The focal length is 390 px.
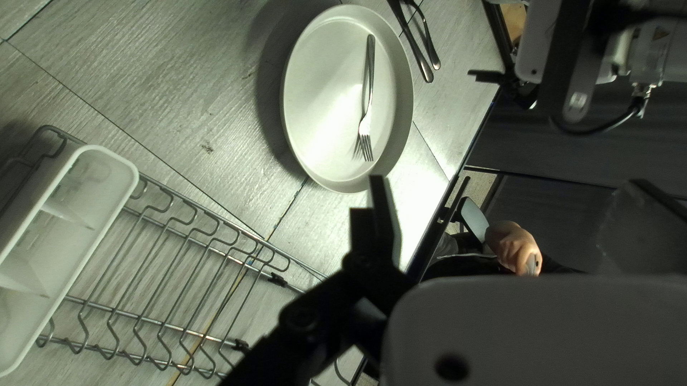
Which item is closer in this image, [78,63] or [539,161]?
[78,63]

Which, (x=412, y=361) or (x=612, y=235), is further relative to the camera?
(x=612, y=235)

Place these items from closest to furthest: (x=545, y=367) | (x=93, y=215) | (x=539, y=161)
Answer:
(x=545, y=367) < (x=93, y=215) < (x=539, y=161)

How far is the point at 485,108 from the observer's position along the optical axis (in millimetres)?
844

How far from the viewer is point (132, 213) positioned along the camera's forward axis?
0.376 m

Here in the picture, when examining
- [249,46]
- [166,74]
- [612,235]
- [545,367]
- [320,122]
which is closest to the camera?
[545,367]

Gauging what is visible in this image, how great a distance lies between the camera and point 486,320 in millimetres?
72

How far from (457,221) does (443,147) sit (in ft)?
2.279

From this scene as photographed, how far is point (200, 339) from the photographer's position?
1.476 ft

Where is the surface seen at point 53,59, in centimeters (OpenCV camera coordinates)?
(-23.8, -11.0, 31.8)

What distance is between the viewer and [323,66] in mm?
515

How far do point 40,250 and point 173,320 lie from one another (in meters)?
0.159

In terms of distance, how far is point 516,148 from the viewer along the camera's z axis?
1.529m

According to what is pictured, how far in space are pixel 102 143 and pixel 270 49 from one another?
212 mm

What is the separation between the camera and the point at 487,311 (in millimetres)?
73

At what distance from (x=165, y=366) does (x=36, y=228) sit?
19.9 cm

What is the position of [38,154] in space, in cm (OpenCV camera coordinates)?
(-25.0, -3.1, 31.8)

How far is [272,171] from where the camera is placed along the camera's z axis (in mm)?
485

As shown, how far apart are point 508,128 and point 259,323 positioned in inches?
51.71

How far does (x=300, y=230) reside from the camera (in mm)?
533

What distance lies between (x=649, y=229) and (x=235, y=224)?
1.327 ft

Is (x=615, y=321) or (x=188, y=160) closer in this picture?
(x=615, y=321)

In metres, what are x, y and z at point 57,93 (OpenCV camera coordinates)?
(-0.238, -0.084, 0.323)
